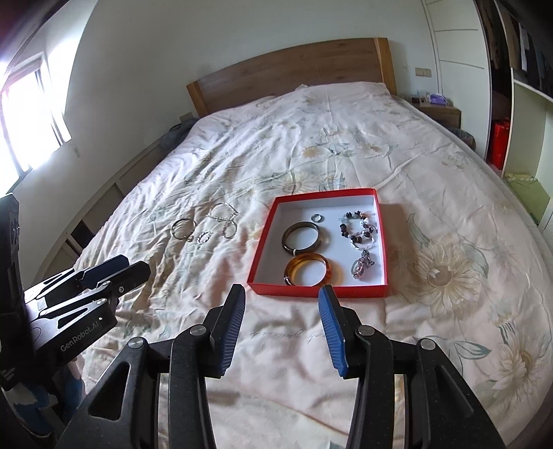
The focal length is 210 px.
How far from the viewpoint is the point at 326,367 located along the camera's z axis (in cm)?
21.8

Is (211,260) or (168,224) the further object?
(168,224)

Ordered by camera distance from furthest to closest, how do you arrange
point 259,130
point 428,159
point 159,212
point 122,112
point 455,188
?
point 122,112 > point 259,130 > point 159,212 > point 428,159 > point 455,188

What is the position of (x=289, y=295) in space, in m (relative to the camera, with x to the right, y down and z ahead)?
(0.011, 0.090, 0.310)

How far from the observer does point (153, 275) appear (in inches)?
17.07

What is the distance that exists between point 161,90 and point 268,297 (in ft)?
7.874

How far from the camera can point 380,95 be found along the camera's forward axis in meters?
1.051

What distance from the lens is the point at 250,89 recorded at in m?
1.559

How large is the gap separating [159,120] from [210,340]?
2.415 metres

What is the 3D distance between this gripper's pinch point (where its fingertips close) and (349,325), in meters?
0.054

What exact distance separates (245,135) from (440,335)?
1073mm

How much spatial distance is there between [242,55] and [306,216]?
1.834 meters

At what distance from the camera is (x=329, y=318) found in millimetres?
93

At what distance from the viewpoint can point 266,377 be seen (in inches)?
9.07

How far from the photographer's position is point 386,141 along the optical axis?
0.582 metres

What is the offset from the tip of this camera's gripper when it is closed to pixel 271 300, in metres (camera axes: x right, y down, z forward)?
(-0.017, 0.064, 0.192)

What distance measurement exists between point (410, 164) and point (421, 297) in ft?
1.153

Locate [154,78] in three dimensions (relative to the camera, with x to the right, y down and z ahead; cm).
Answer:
(-133.7, -165.4, 147.1)

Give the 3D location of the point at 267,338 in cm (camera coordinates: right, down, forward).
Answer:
(-2.1, 14.6, 27.5)

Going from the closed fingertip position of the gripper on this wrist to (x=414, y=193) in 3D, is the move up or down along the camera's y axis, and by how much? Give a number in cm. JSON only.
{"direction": "up", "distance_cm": 12.3}

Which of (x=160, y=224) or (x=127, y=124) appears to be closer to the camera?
(x=160, y=224)

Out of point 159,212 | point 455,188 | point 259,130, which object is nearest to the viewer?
point 455,188

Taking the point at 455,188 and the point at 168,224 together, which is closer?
the point at 455,188

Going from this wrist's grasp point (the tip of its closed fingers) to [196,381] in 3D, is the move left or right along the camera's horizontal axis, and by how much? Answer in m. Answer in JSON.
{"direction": "left", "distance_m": 0.027}

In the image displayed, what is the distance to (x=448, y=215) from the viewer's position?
1.014 ft

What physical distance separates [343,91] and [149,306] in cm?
151.4

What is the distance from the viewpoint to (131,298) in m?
0.372
